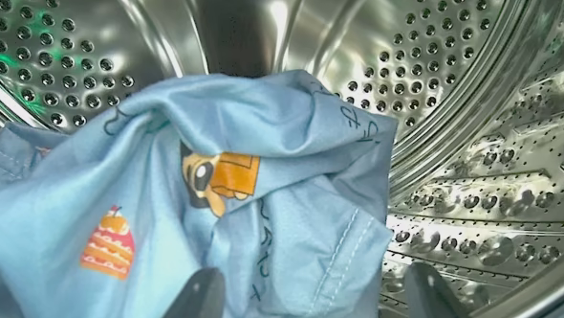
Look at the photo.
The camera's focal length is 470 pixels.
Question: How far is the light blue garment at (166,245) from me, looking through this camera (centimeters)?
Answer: 12.9

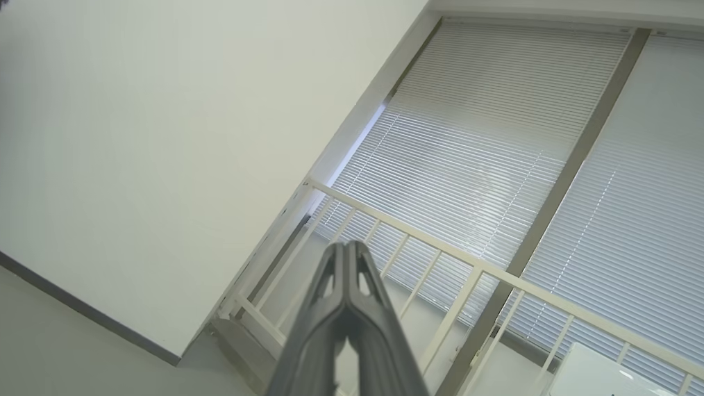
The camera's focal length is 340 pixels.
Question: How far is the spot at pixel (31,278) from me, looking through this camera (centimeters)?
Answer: 111.2

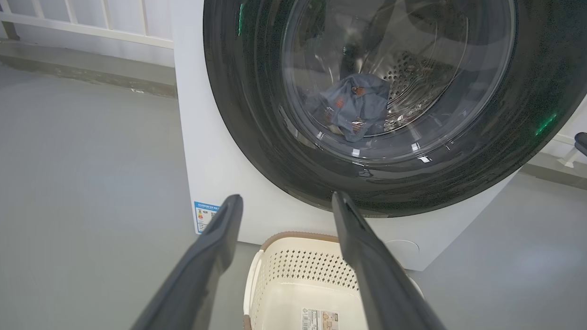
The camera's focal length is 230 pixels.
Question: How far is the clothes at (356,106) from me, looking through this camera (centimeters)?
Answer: 43.1

